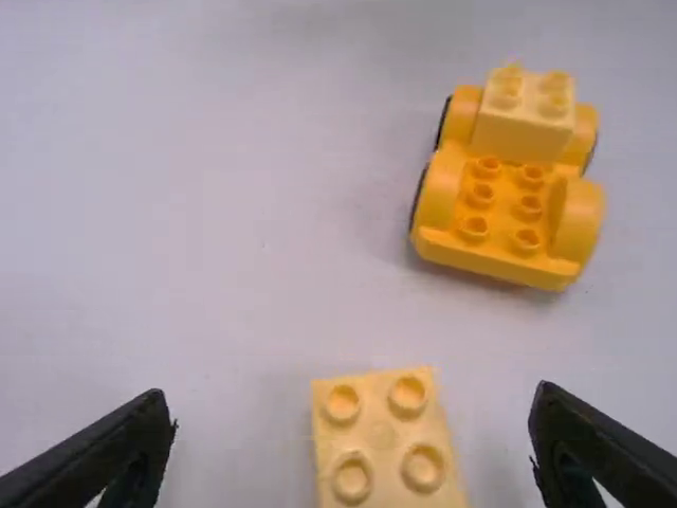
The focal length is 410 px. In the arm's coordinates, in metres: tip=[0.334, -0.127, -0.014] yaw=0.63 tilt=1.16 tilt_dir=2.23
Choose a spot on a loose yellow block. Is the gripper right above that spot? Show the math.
Loose yellow block: at (386, 438)
Where the gripper would land: (351, 418)
Offset right in the image ≈ 0.008 m
Offset up in the image ≈ -0.004 m
Image right, in the arm's axes = (cos(yaw), sin(yaw)) = (cos(0.63), sin(0.63)) = (0.808, 0.589)
Image up, in the arm's axes = (-sin(yaw), cos(yaw)) = (-0.589, 0.808)
Move = offset right * image right + offset up * image up = 0.008 * (0.808, 0.589) + (-0.004) * (-0.589, 0.808) = (0.009, 0.001) m
New position = tip + move = (0.334, -0.127) + (0.009, 0.001) = (0.343, -0.126) m
Length of the move = sqrt(0.009^2 + 0.001^2) = 0.009 m
Lined up (within 0.02 m)? 0.009 < 0.02, so yes
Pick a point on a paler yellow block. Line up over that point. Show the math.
Paler yellow block: at (526, 127)
Where the gripper would land: (351, 418)
Offset right in the image ≈ 0.063 m
Offset up in the image ≈ 0.093 m
Image right, in the arm's axes = (cos(yaw), sin(yaw)) = (cos(0.63), sin(0.63)) = (0.808, 0.589)
Image up, in the arm's axes = (-sin(yaw), cos(yaw)) = (-0.589, 0.808)
Move = offset right * image right + offset up * image up = 0.063 * (0.808, 0.589) + 0.093 * (-0.589, 0.808) = (-0.004, 0.112) m
New position = tip + move = (0.334, -0.127) + (-0.004, 0.112) = (0.330, -0.015) m
Length of the move = sqrt((-0.004)^2 + 0.112^2) = 0.112 m
Lined up to begin with (within 0.02 m)? 0.112 >= 0.02, so no
